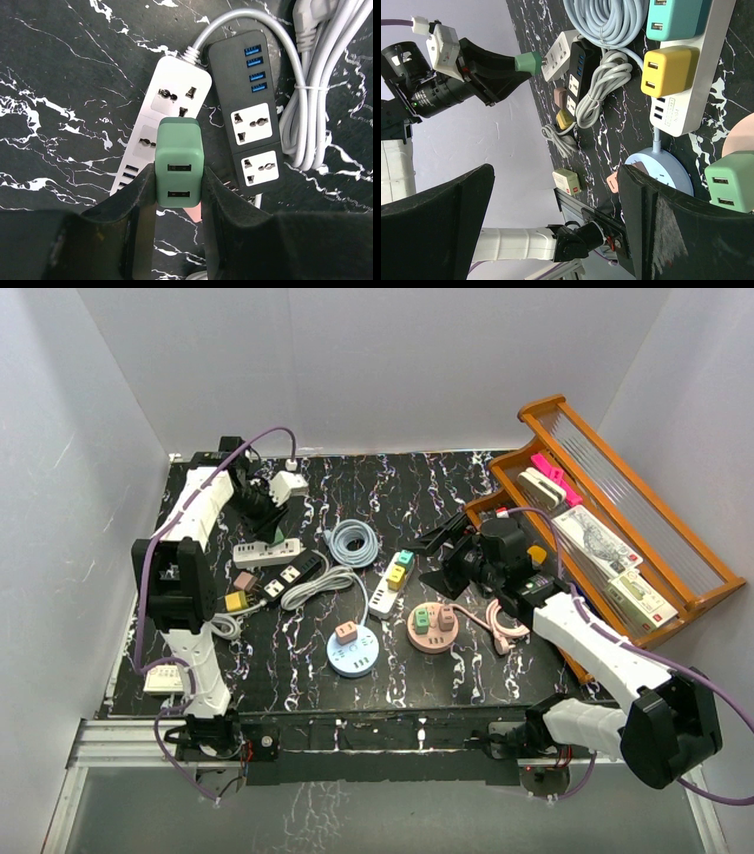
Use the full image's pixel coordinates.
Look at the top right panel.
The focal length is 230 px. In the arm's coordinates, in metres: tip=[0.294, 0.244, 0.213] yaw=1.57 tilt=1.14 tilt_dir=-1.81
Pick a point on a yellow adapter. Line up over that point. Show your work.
Yellow adapter: pixel (667, 70)
Spot straight below the gripper: (739, 106)
Offset right in the image ≈ -0.036 m
Offset up in the image ≈ 0.034 m
Image right, in the arm's axes = (cos(yaw), sin(yaw)) = (cos(1.57), sin(1.57)) = (0.001, 1.000)
Image up, in the arm's axes = (-sin(yaw), cos(yaw)) = (-1.000, 0.001)
Move = offset right * image right + offset up * image up = -0.036 * (0.001, 1.000) + 0.034 * (-1.000, 0.001) = (-0.034, -0.036) m
Goal = tip + move = (0.294, 0.244) + (-0.034, -0.036) = (0.260, 0.208) m
Distance to move = sqrt((-0.034)^2 + (-0.036)^2) = 0.050 m
Lined up before the move (within 0.02 m)? 0.050 >= 0.02, so no
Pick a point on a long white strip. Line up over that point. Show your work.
Long white strip: pixel (693, 100)
Spot straight below the gripper: (739, 106)
Offset right in the image ≈ -0.032 m
Offset up in the image ≈ -0.003 m
Image right, in the arm's axes = (cos(yaw), sin(yaw)) = (cos(1.57), sin(1.57)) = (0.001, 1.000)
Image up, in the arm's axes = (-sin(yaw), cos(yaw)) = (-1.000, 0.001)
Move = offset right * image right + offset up * image up = -0.032 * (0.001, 1.000) + (-0.003) * (-1.000, 0.001) = (0.003, -0.032) m
Goal = tip + move = (0.294, 0.244) + (0.003, -0.032) = (0.297, 0.212) m
Distance to move = sqrt(0.003^2 + (-0.032)^2) = 0.032 m
Lined up before the move (within 0.02 m)? 0.032 >= 0.02, so no
